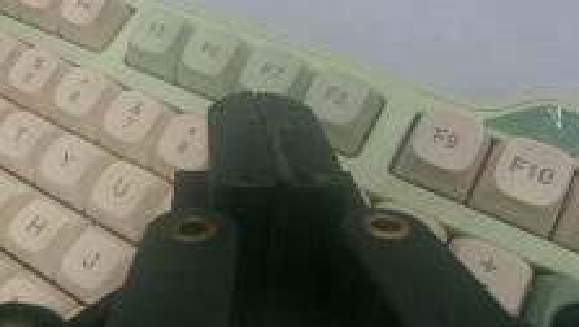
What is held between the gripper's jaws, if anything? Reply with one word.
Nothing
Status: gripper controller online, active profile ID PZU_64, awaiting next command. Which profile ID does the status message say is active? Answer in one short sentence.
The active profile ID is PZU_64.
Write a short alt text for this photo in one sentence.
A dark robot gripper hovers over a cream and green computer keyboard.
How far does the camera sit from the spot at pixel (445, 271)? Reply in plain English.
The depth is 66 millimeters.
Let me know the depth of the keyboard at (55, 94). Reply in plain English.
About 155 millimeters from the camera.
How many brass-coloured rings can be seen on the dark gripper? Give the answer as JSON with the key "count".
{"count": 2}
